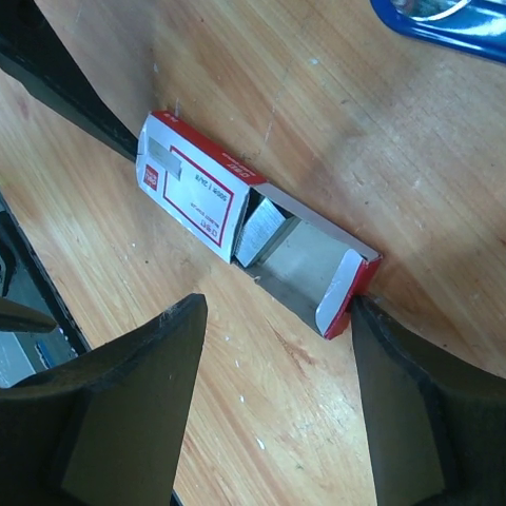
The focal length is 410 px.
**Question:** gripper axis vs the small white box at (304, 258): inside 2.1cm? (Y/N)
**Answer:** Y

